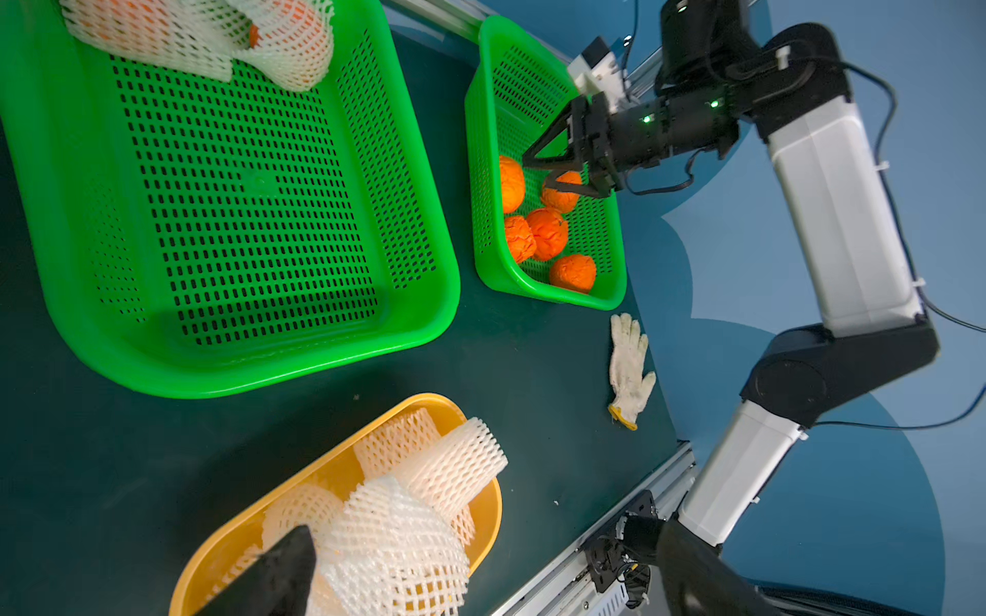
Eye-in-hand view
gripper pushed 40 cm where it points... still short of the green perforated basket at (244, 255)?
no
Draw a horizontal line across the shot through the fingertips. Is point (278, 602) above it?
no
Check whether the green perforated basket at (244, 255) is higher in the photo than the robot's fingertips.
yes
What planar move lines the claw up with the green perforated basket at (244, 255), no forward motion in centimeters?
left by 22; up by 0
